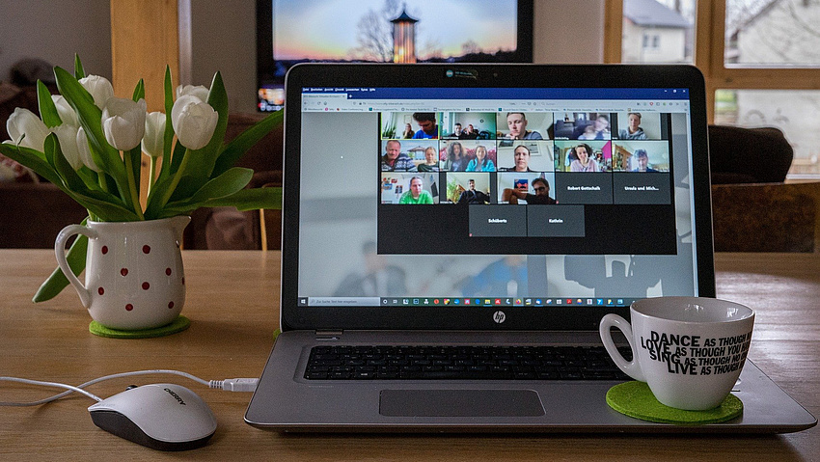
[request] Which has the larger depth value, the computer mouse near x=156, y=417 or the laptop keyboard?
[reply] The laptop keyboard.
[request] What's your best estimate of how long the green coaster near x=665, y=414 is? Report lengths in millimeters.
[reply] 98mm.
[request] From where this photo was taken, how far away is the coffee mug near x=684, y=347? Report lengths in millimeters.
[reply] 787mm.
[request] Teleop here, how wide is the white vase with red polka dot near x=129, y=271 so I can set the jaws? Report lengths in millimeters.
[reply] 127mm.
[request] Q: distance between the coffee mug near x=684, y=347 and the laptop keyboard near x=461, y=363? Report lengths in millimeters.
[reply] 191mm.
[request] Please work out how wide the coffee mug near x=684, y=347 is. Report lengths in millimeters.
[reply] 103mm.
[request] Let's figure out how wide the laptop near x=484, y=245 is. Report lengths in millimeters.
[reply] 388mm.
